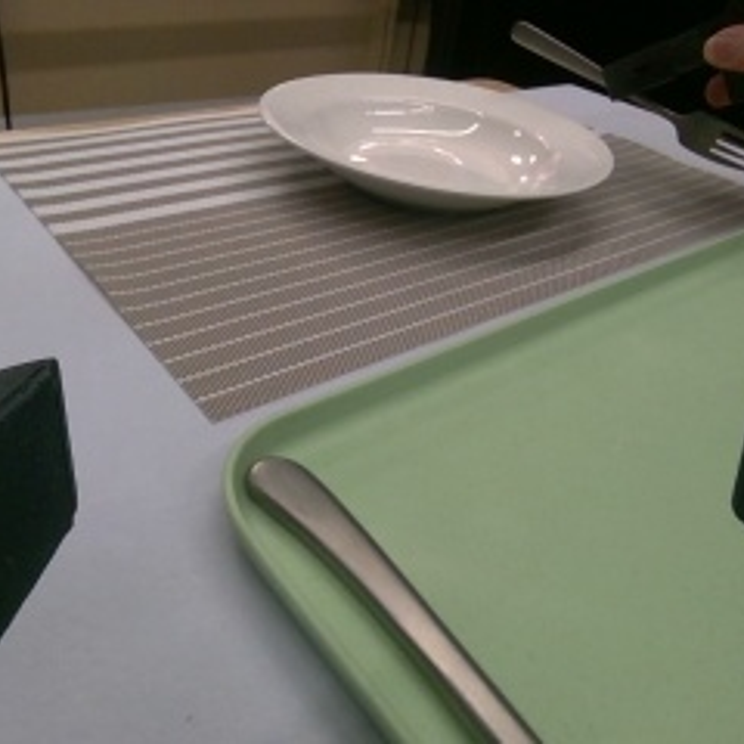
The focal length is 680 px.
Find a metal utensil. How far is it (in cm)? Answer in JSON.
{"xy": [289, 491], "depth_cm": 19.5}
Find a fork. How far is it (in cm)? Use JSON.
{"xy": [711, 137], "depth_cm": 42.6}
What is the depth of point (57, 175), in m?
0.377
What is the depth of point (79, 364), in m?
0.247
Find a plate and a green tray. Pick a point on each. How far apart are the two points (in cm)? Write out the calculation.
Plate: pixel (447, 147), depth ≈ 46.2 cm
Green tray: pixel (531, 460), depth ≈ 22.7 cm
Gap in the image plane ≈ 18.5 cm
Depth gap = 46.2 - 22.7 = 23.5 cm
Distance = √(gap in the image plane² + depth gap²) = √(18.5² + 23.5²) = 29.9 cm
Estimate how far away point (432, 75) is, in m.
1.678
